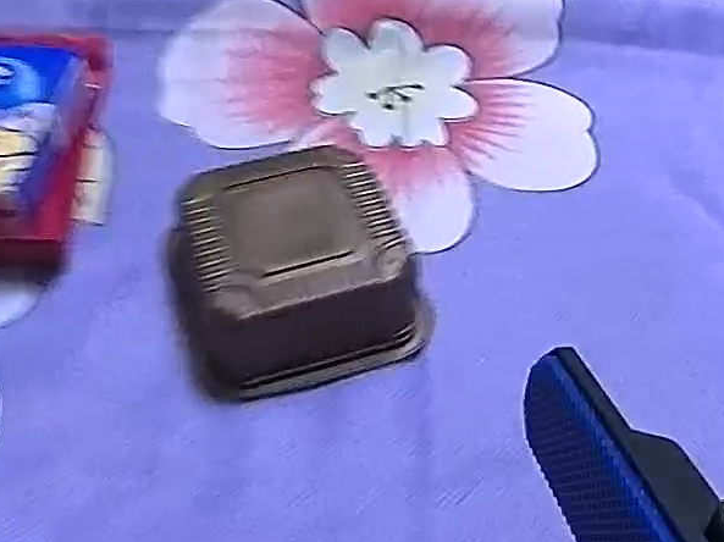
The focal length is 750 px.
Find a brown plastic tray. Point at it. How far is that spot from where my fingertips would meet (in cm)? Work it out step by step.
Where the fingertips would meet: pixel (251, 364), depth: about 13.1 cm
Brown plastic tray: pixel (288, 267), depth: about 18.9 cm
Ahead = object depth - fingertip depth = 18.9 - 13.1 = 5.8 cm
Right of the fingertips: about 0.9 cm
Down from the fingertips: about -1.0 cm
Total distance = sqrt(ahead^2 + right^2 + down^2) = sqrt(5.8^2 + 0.9^2 + (-1.0)^2) = 6.0 cm
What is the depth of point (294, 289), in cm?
18.4
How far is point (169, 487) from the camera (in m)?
0.174
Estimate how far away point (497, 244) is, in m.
0.226
